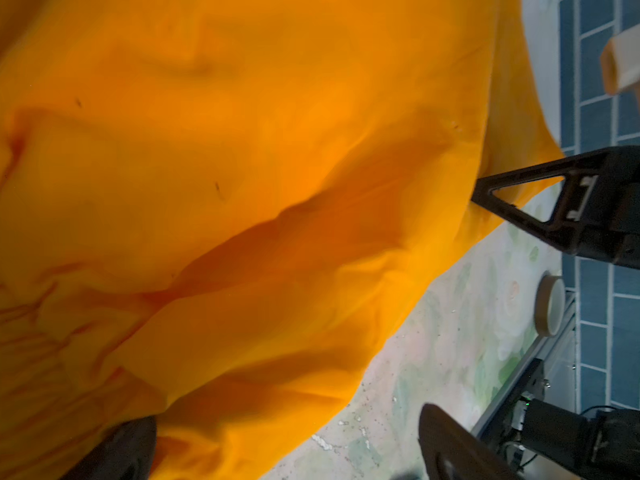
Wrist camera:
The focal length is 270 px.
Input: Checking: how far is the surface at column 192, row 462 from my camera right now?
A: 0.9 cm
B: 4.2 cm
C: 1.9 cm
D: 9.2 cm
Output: D
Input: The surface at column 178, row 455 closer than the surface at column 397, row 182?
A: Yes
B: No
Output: A
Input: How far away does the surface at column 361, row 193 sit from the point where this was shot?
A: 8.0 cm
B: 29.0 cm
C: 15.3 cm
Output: C
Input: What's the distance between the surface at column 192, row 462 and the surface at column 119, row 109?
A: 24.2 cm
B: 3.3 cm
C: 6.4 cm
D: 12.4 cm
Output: D
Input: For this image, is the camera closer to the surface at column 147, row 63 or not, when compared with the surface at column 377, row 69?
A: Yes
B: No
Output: A
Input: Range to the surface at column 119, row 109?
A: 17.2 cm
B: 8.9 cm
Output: B
